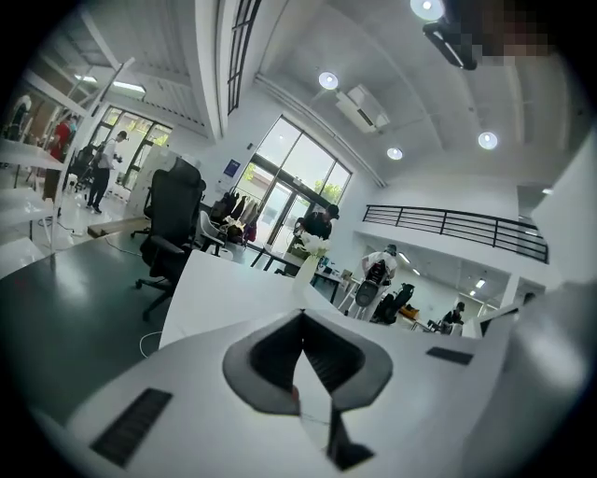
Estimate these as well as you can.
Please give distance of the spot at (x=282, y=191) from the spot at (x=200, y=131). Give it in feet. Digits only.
9.8
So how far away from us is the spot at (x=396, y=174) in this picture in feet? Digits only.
15.4
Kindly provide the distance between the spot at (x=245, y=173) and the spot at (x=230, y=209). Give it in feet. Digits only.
4.0
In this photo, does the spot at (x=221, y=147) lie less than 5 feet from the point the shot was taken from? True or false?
false
